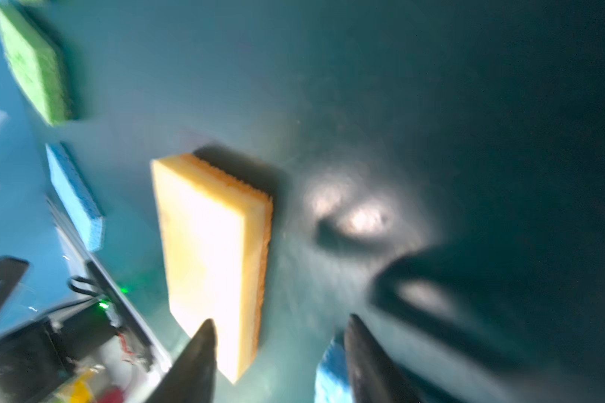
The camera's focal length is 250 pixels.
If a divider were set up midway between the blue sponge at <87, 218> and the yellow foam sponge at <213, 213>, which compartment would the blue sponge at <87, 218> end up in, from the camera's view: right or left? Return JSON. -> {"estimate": "left"}
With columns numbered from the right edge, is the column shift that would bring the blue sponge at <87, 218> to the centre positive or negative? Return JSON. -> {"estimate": "negative"}
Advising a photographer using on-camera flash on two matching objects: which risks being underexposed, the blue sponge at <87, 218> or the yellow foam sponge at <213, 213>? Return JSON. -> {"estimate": "the blue sponge"}
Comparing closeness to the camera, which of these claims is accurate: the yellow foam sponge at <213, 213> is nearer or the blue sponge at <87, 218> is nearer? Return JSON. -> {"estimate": "the yellow foam sponge is nearer"}
